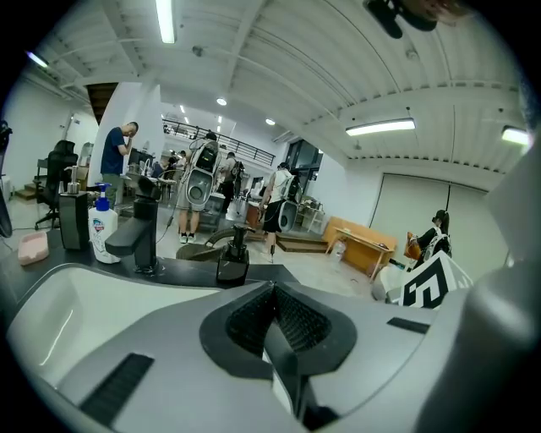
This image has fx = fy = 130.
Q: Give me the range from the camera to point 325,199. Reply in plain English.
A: About 13.7 feet from the camera.
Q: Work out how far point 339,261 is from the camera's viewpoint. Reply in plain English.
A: Its depth is about 9.6 feet.
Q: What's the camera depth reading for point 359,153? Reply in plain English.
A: The depth is 9.5 feet.
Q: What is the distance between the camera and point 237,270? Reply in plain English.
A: 0.9 feet or so.
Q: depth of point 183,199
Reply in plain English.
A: That's 5.0 feet.
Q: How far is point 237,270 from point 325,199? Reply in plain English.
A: Somewhere around 14.4 feet.
